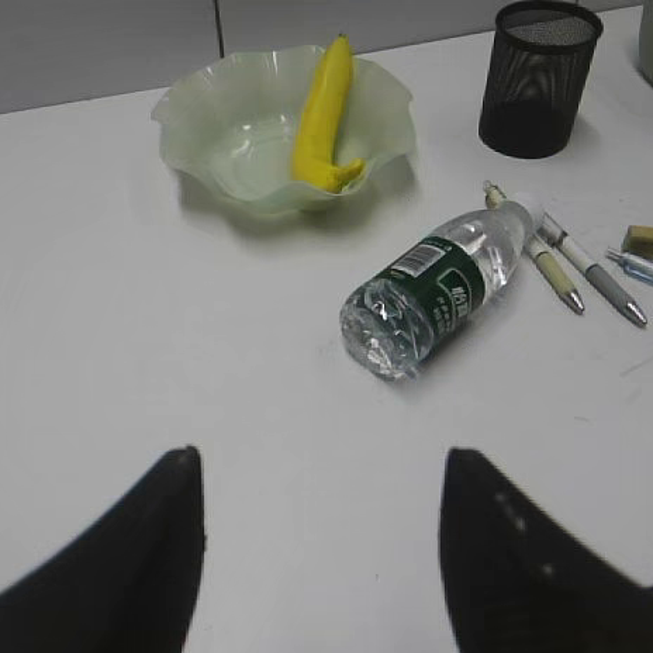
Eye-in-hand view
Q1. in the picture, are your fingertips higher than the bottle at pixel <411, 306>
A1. no

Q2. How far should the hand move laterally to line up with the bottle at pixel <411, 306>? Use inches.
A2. right by 2.3 inches

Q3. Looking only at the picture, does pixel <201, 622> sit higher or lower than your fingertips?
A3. lower

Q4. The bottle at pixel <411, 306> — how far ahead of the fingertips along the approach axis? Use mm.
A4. about 282 millimetres

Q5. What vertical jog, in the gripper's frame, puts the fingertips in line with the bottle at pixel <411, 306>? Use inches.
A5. down by 2.6 inches

